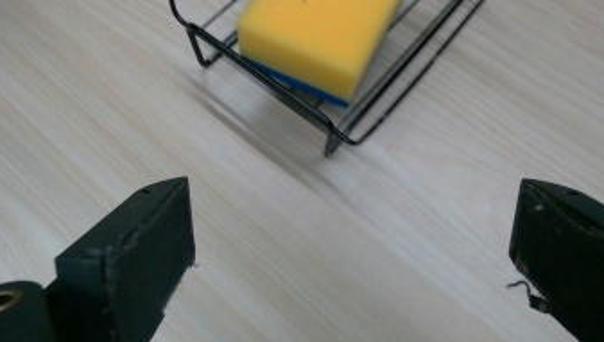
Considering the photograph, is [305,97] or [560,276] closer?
[560,276]

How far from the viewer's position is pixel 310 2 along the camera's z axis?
0.674 feet

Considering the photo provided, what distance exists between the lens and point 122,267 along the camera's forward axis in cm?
6.6

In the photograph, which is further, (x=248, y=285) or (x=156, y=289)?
(x=248, y=285)

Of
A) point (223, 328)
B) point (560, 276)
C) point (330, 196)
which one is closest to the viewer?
point (560, 276)

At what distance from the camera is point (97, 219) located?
22.7 centimetres

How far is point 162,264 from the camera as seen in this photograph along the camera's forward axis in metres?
0.079

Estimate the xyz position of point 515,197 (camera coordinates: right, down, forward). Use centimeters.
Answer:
(13.5, 1.7, 24.0)

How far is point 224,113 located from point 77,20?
0.133 metres

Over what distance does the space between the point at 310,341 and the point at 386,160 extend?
11.7 centimetres

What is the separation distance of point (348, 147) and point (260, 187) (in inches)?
2.42

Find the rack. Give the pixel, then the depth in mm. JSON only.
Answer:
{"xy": [359, 122], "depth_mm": 257}

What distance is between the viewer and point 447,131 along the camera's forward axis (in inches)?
10.14

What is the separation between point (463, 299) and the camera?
0.215 meters

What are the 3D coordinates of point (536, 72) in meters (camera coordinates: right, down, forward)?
(0.174, -0.073, 0.280)

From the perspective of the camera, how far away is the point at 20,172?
9.36 inches

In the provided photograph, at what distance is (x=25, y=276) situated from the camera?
0.214 metres

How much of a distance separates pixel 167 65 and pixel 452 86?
19.9cm
